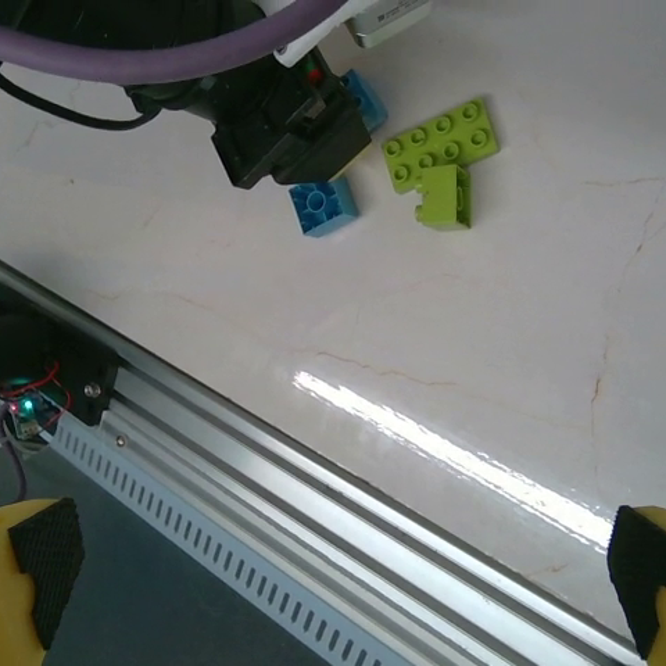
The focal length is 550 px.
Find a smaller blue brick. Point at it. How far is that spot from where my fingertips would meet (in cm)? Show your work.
Where the fingertips would meet: at (345, 528), depth ≈ 9.4 cm
Smaller blue brick: at (326, 207), depth ≈ 33.8 cm
Ahead = object depth - fingertip depth = 33.8 - 9.4 = 24.4 cm
Right of the fingertips ≈ -0.8 cm
Down from the fingertips ≈ -11.1 cm
Total distance = √(ahead² + right² + down²) = √(24.4² + (-0.8)² + (-11.1)²) = 26.8 cm
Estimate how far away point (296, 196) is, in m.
0.346
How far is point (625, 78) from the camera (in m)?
0.276
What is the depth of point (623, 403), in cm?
28.4
